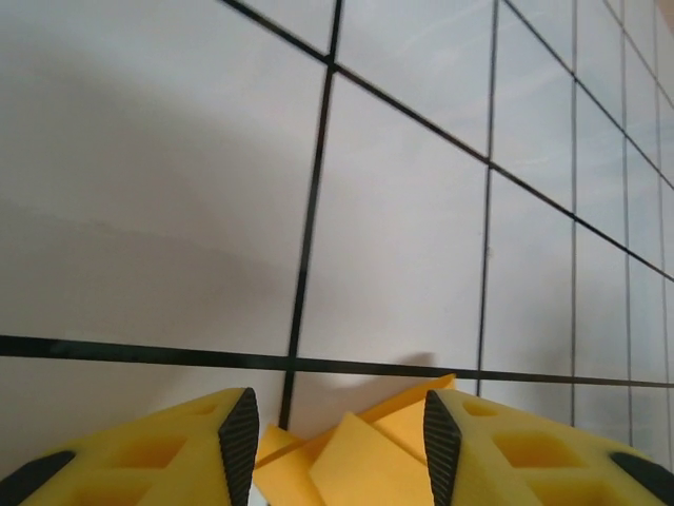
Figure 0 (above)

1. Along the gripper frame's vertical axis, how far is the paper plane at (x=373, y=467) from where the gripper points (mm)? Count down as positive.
37
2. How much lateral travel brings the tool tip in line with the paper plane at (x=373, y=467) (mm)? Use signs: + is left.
-10
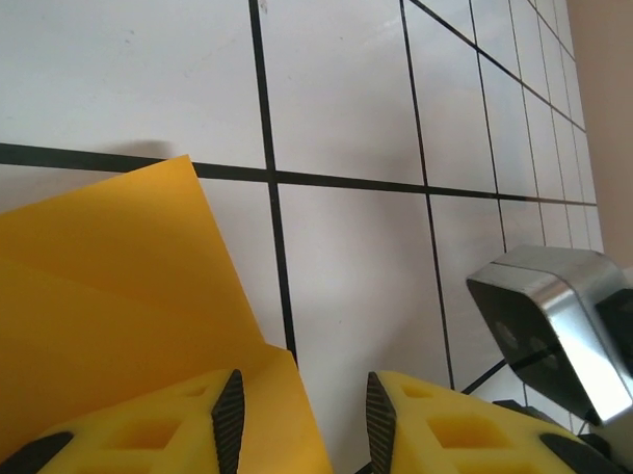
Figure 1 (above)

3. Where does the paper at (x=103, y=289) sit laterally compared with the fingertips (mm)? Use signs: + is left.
41
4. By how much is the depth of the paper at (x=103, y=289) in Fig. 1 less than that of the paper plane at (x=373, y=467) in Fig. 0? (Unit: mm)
39
